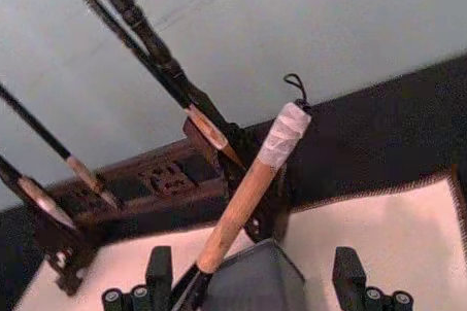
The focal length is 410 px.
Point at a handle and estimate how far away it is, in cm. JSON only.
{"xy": [291, 125], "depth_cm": 19.1}
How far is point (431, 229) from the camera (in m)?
0.26
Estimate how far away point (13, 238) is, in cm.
66.2
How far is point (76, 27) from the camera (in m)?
0.47
